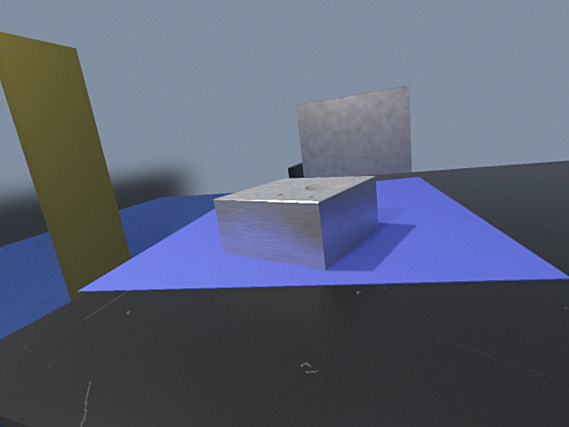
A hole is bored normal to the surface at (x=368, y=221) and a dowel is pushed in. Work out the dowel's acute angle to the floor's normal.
90°.
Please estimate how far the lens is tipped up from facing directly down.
76°.
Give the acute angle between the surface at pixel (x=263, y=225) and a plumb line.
0°.
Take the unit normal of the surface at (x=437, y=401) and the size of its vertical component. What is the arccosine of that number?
0°.
